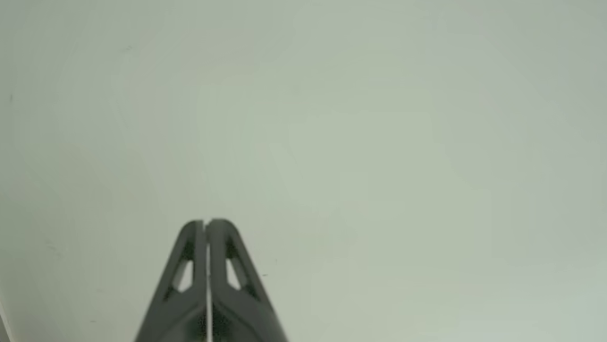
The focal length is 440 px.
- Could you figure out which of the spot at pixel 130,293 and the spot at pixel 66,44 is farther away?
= spot at pixel 130,293
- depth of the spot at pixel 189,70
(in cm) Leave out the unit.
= 59.8
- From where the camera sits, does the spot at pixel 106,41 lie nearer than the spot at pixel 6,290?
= Yes
